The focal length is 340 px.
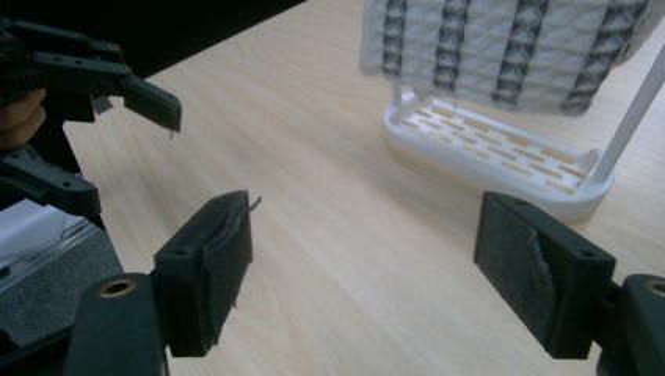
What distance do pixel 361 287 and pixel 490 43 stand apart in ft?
0.52

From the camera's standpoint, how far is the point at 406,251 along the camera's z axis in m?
0.23

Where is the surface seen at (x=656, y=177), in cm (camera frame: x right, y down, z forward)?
(22.0, -0.7, 23.0)

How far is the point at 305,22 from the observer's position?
1.680 ft

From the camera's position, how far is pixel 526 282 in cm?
7.9

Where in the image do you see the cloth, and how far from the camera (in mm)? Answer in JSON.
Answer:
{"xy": [504, 52], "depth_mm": 177}

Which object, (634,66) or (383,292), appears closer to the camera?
(383,292)

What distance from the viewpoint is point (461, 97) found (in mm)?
208

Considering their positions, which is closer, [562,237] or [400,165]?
[562,237]

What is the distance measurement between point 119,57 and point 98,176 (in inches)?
6.51

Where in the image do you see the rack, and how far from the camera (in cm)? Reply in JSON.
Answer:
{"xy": [504, 162], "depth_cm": 24.7}

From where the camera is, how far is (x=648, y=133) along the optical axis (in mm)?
255

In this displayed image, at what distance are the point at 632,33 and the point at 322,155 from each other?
0.21 meters

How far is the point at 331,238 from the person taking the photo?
0.24 m

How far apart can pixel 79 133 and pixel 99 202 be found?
30.4 centimetres

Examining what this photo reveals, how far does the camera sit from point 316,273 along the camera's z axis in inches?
8.95

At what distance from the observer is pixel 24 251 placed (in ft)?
3.95

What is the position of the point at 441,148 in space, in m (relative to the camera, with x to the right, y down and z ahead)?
(0.080, -0.029, 0.250)

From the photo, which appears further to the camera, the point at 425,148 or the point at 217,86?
the point at 217,86
